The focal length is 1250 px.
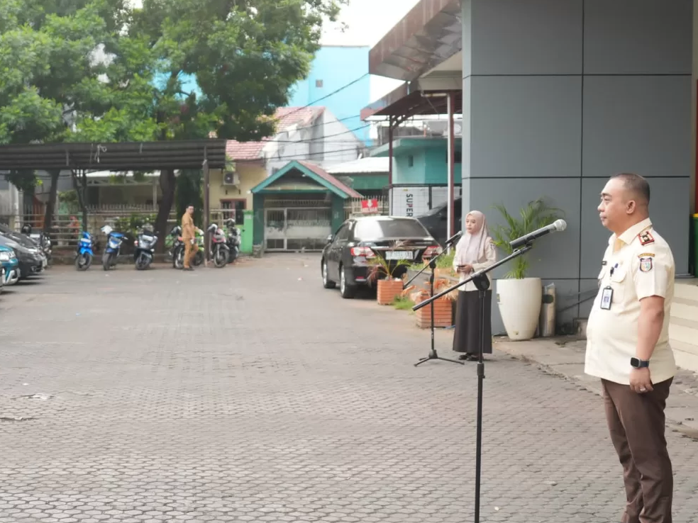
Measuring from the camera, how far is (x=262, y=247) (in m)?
49.8

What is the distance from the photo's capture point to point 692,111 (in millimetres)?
15983

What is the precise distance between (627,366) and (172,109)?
35.9 m

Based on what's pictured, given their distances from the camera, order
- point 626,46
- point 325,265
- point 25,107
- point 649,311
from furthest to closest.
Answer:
point 25,107 > point 325,265 > point 626,46 > point 649,311

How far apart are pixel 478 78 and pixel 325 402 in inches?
240

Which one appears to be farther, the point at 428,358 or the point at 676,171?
the point at 676,171

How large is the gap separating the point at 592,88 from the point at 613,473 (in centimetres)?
843

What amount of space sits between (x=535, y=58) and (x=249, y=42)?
25303 millimetres

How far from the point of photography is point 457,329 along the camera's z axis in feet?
31.0

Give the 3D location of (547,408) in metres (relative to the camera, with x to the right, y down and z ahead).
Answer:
(1.54, 1.18, 10.39)

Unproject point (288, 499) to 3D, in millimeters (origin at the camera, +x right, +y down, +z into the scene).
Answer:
(-332, 1302, 6848)

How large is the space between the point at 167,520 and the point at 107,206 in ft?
129

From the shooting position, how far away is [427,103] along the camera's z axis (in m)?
28.1

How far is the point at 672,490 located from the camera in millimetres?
6481

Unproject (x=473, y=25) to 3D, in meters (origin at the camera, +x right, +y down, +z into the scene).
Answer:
(1.39, -2.74, 15.22)

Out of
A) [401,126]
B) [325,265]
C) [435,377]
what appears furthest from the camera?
[401,126]

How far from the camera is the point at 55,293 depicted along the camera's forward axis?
24494 millimetres

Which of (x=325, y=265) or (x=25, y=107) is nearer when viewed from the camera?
(x=325, y=265)

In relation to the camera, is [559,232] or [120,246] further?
[120,246]

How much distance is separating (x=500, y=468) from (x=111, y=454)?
96.5 inches

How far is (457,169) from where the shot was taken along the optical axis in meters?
39.5

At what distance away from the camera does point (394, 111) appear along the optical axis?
93.8 ft

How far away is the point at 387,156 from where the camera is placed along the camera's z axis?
49.4 metres
